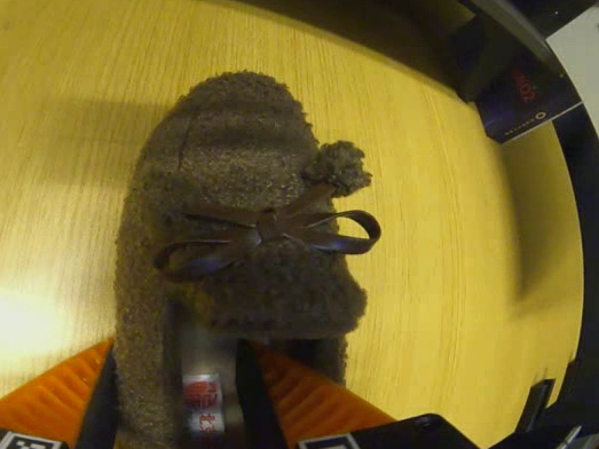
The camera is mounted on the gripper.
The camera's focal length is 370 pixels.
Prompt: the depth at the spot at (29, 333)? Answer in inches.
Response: 5.0 inches.

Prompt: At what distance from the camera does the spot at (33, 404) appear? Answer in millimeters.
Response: I'd estimate 78 millimeters.

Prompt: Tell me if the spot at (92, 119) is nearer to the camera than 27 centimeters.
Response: yes

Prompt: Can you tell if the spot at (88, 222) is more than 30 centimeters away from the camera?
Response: no

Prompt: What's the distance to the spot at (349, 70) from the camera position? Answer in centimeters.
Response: Depth: 27.8 centimeters.

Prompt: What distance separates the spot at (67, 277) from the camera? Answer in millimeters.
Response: About 142 millimeters.

